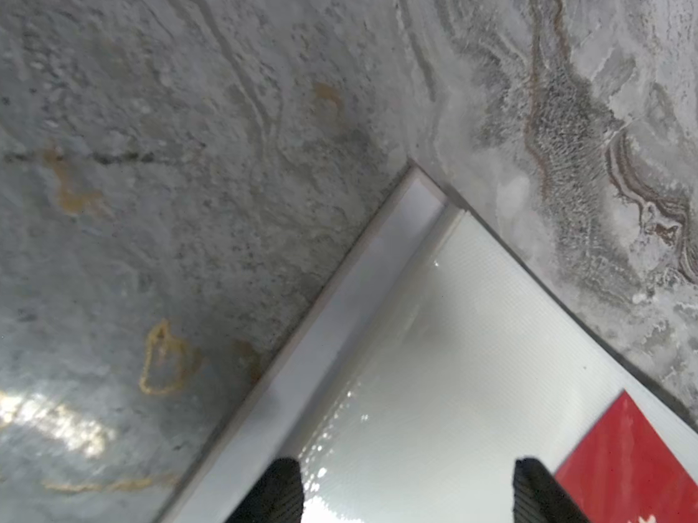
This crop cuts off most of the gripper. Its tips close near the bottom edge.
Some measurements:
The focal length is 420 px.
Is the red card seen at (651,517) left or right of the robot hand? Right.
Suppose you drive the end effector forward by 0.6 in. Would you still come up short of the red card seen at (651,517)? Yes.
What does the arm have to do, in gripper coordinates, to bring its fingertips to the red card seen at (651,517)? Right 3.4 in, down 2.4 in, forward 1.3 in.
